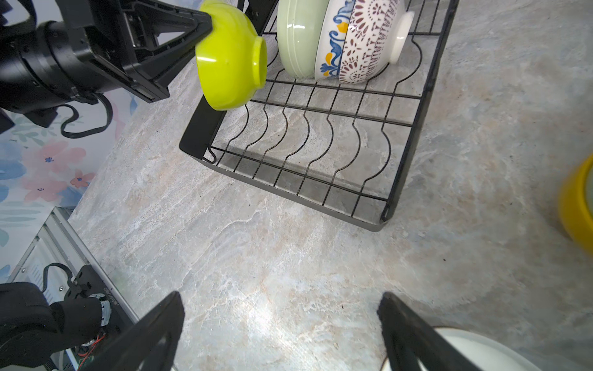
To bring the white bowl at pixel (338, 12) to the yellow bowl at pixel (231, 54), should the robot move it toward the left or the right side of the image?
A: right
B: left
-> B
With the yellow bowl at pixel (231, 54) as the goal, is the required motion of the dish rack at pixel (320, 142) to the left or to the right in the image?
A: left
B: right
-> A
which way vertically in the image should the gripper go to back away from the white bowl at pixel (338, 12), down or up?
A: up
B: down
-> B
When the dish rack at pixel (320, 142) is moved to the yellow bowl at pixel (231, 54), is the motion up or down in the image?
A: down
B: up
-> B
